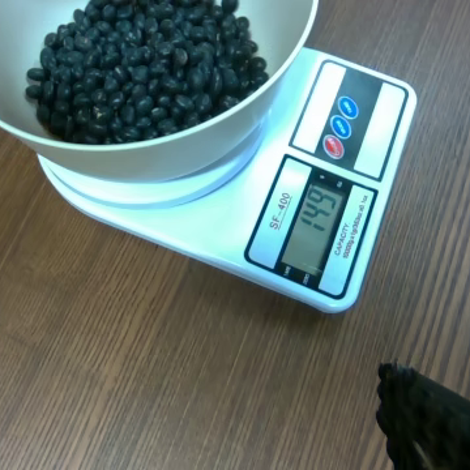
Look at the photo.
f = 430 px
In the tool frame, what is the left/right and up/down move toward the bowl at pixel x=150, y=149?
1.4 cm left and 3.2 cm up
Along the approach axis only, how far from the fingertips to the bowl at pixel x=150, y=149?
Around 8.4 cm
